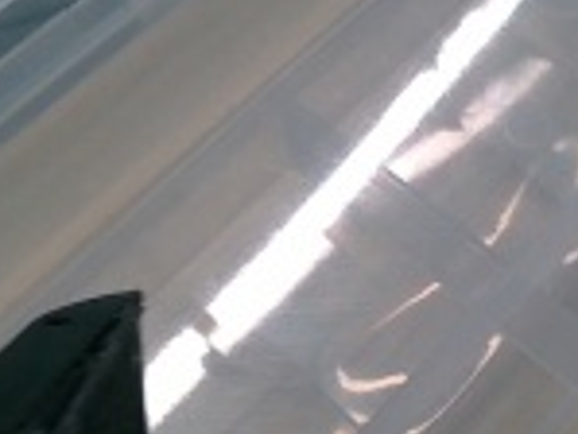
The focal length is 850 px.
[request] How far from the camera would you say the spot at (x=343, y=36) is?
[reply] About 349 mm.
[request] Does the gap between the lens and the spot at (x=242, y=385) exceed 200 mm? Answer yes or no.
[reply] Yes.
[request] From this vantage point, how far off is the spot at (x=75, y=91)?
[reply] About 351 mm.
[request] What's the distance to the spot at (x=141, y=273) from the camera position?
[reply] About 307 mm.
